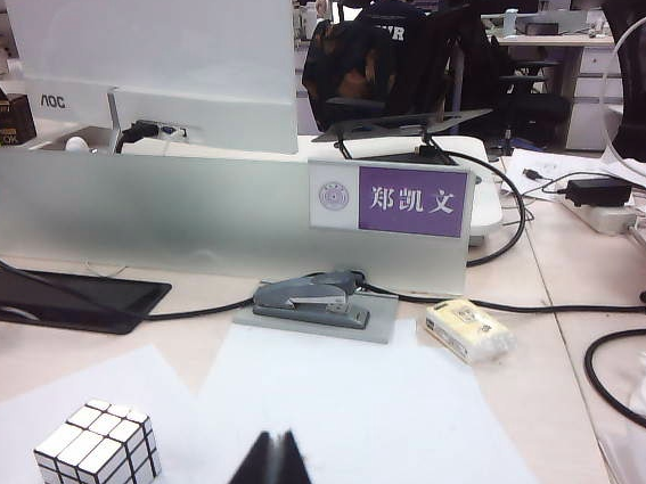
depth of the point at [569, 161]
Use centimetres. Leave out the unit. 110.1
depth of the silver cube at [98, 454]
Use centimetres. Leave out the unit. 36.4
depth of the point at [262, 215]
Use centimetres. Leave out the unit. 64.9
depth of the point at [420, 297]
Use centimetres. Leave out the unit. 63.3
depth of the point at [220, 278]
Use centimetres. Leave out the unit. 69.2
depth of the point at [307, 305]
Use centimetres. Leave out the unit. 59.8
